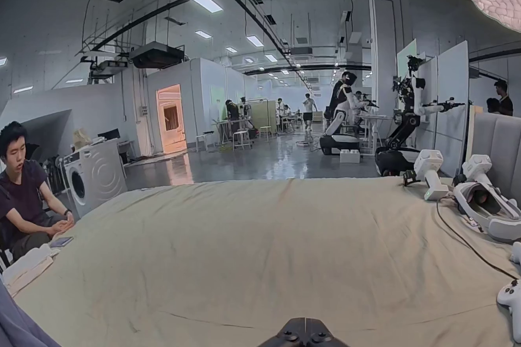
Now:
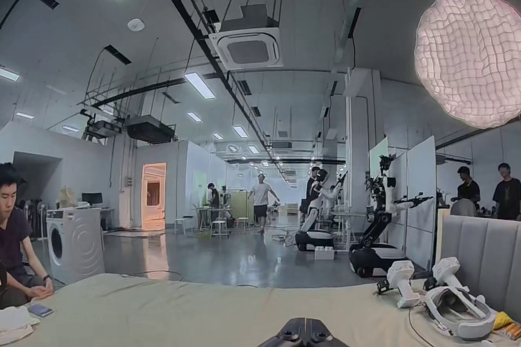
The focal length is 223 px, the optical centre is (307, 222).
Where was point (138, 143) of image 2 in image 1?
[147, 72]
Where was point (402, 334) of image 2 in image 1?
[429, 223]
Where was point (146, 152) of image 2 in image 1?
[157, 79]
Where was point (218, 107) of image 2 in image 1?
[228, 20]
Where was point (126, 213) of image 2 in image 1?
[146, 142]
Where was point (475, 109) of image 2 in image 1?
[510, 12]
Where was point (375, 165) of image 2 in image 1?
[403, 68]
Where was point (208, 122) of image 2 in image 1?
[219, 37]
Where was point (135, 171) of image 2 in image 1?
[149, 99]
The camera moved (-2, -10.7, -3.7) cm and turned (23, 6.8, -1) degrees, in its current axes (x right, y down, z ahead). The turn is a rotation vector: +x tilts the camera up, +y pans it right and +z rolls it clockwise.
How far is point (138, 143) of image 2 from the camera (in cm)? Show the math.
In image 1: (147, 72)
Lens distortion: too large to triangulate
Depth ~ 602.0 cm
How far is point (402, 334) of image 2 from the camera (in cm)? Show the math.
In image 1: (429, 223)
Lens distortion: too large to triangulate
Depth ~ 59.9 cm
